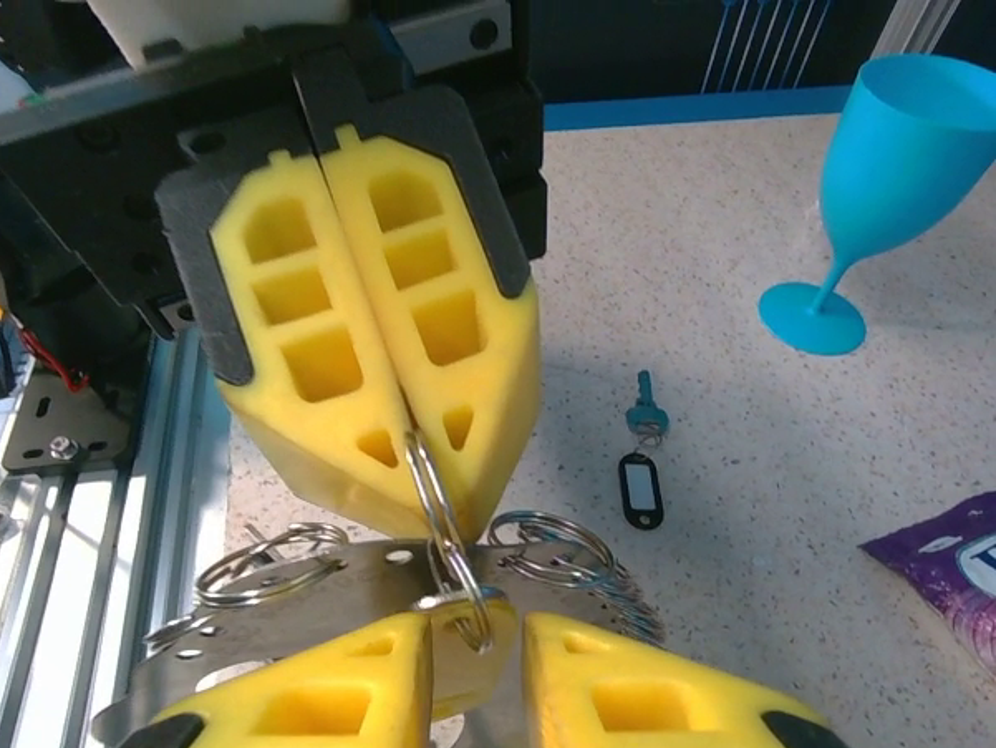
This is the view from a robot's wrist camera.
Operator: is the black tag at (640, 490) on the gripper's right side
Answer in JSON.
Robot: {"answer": true}
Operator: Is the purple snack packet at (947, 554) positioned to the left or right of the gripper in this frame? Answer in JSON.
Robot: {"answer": "right"}
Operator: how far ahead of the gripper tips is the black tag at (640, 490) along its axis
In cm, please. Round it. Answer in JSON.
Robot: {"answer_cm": 24}
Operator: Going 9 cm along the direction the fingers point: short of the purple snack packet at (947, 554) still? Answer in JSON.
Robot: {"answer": true}
